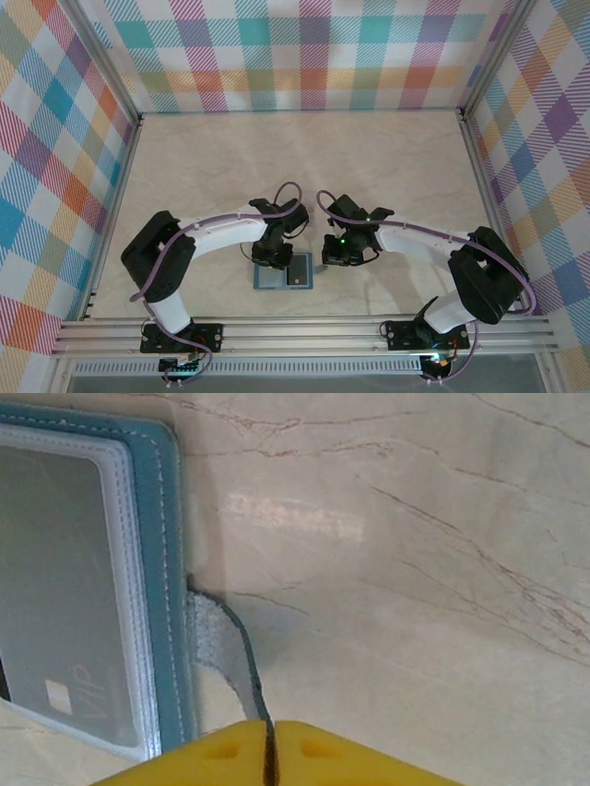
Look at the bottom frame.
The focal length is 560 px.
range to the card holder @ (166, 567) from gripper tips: 52 mm.
